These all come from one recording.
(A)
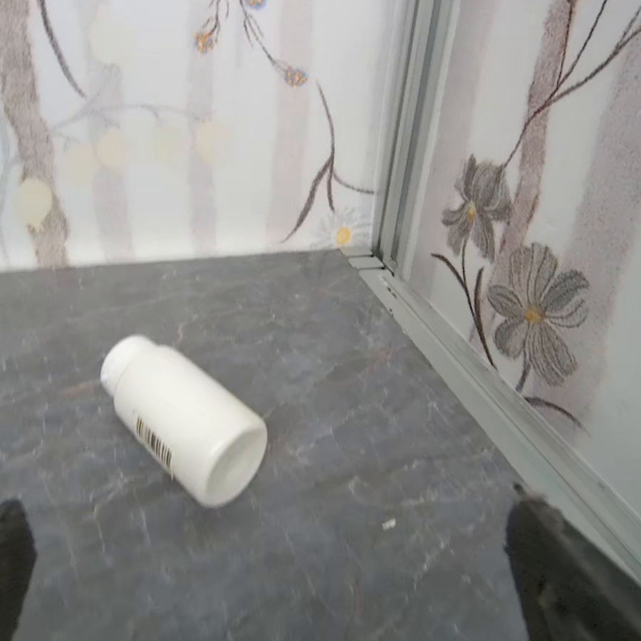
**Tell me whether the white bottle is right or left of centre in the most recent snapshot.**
Left

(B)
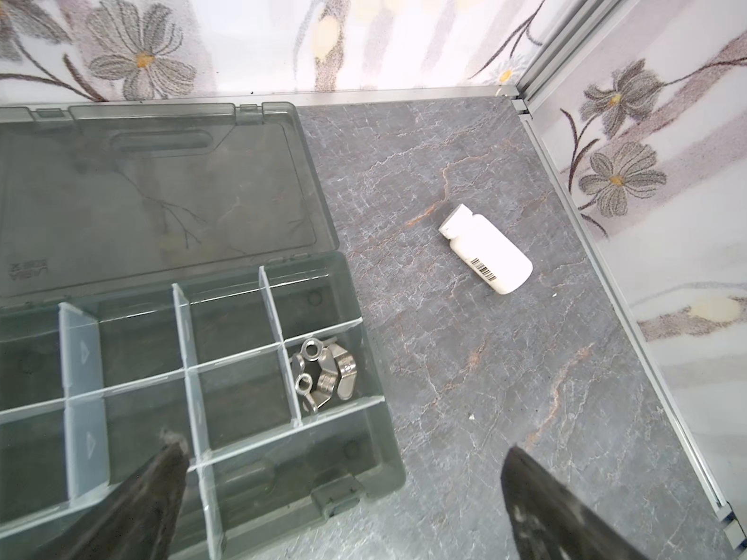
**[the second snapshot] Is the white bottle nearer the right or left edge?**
Right

